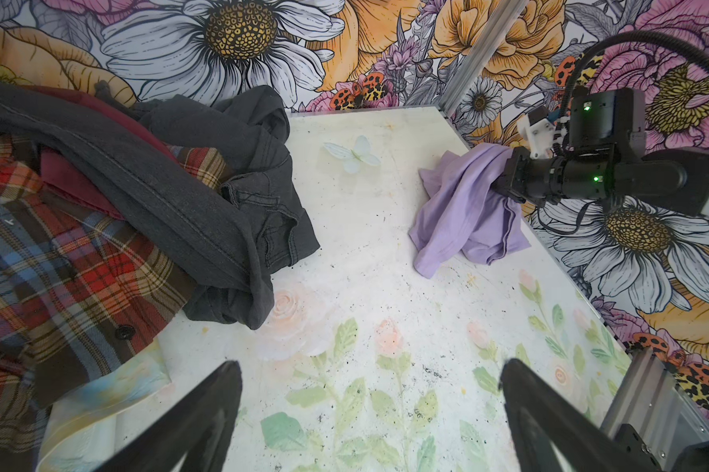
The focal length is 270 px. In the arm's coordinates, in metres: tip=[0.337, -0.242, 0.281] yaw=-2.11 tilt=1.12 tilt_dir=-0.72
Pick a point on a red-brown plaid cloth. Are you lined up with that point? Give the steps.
Red-brown plaid cloth: pixel (83, 275)
Going straight down, the gripper lands at: (288, 415)
Error right in the picture ≈ -0.185 m
Error up in the picture ≈ 0.083 m
Picture right, in the arm's axes = (cos(yaw), sin(yaw)) = (cos(-2.11), sin(-2.11)) = (-0.513, -0.858)
Picture up, in the arm's axes = (-sin(yaw), cos(yaw)) = (0.858, -0.513)
Move = error right × picture right + error up × picture up = -0.185 × (-0.513, -0.858) + 0.083 × (0.858, -0.513) = (0.166, 0.116) m
Target = tip + move = (0.337, -0.242) + (0.166, 0.116) = (0.503, -0.126) m
Distance to move = √(0.166² + 0.116²) = 0.203 m
Lined up (within 0.02 m)? 0.203 ≥ 0.02, so no
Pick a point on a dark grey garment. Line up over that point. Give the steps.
Dark grey garment: pixel (199, 201)
Going straight down, the gripper lands at: (288, 415)
Error right in the picture ≈ -0.118 m
Error up in the picture ≈ 0.146 m
Picture right, in the arm's axes = (cos(yaw), sin(yaw)) = (cos(-2.11), sin(-2.11)) = (-0.513, -0.858)
Picture up, in the arm's axes = (-sin(yaw), cos(yaw)) = (0.858, -0.513)
Move = error right × picture right + error up × picture up = -0.118 × (-0.513, -0.858) + 0.146 × (0.858, -0.513) = (0.186, 0.026) m
Target = tip + move = (0.337, -0.242) + (0.186, 0.026) = (0.523, -0.216) m
Distance to move = √(0.186² + 0.026²) = 0.188 m
Lined up to begin with (within 0.02 m)? 0.188 ≥ 0.02, so no
